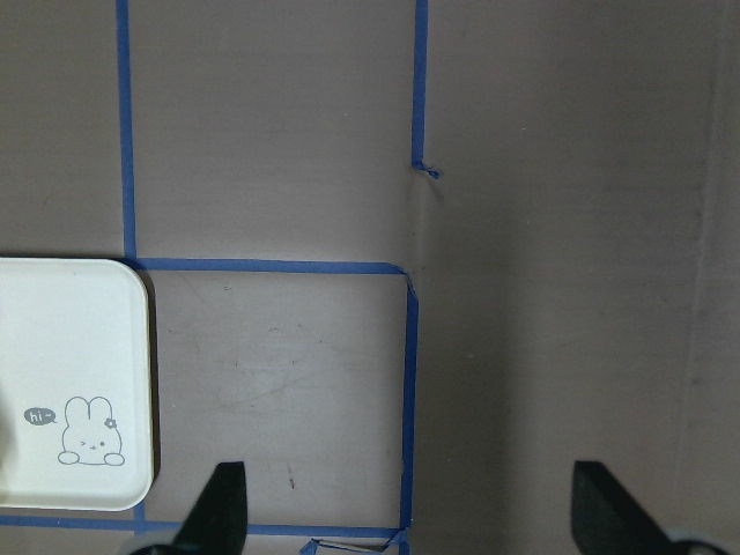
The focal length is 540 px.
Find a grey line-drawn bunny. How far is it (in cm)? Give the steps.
Pixel: (90, 438)
Edge pixels: (91, 463), (92, 397)
Size in the image = √((92 - 91)² + (463 - 397)²) = 66 px
Real size ≈ 6.1 cm
Depth = focal length × real size / size in the image = 540 × 6.1 / 66 = 49.9 cm
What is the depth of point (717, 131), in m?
0.43
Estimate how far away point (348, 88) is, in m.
0.43
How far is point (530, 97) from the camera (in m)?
0.43
